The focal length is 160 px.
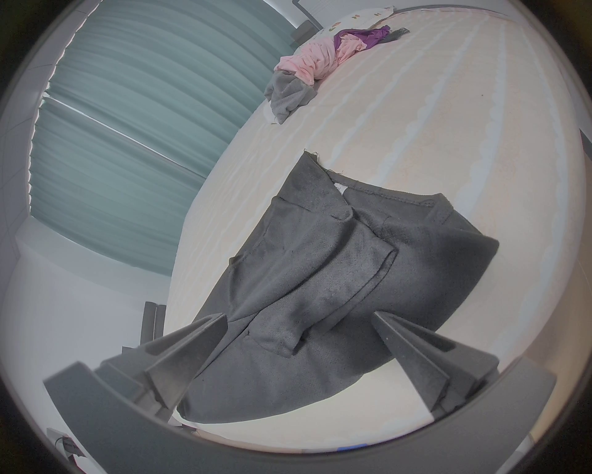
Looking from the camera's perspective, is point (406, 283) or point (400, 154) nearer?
point (406, 283)

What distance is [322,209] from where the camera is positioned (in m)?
0.160

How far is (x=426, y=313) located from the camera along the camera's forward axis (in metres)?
0.070

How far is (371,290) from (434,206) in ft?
0.235

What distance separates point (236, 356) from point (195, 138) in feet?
5.359

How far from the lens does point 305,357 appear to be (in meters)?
0.107

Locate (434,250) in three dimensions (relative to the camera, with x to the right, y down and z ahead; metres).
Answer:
(0.084, 0.008, 0.077)

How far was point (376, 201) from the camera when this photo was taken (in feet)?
0.411

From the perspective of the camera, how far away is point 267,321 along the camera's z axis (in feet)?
0.467

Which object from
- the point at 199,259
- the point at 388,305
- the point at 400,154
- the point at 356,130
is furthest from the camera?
the point at 199,259

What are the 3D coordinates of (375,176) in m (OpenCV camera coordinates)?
(0.075, -0.057, 0.136)

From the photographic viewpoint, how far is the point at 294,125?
0.309 m

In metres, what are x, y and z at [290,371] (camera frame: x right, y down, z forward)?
(-0.005, 0.113, 0.111)

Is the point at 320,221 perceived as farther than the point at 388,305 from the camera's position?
Yes

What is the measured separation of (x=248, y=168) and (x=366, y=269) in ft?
1.342

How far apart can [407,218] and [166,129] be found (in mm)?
1742

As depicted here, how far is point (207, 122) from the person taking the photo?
1.100 metres

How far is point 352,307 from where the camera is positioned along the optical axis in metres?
0.099

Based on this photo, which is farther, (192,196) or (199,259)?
(192,196)

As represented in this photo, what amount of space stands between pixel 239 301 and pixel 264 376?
0.097m

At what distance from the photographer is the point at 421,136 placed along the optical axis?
0.366ft

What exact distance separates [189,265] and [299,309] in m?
0.552

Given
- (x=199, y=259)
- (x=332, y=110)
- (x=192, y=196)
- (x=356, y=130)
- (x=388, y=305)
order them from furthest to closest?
(x=192, y=196)
(x=199, y=259)
(x=332, y=110)
(x=356, y=130)
(x=388, y=305)
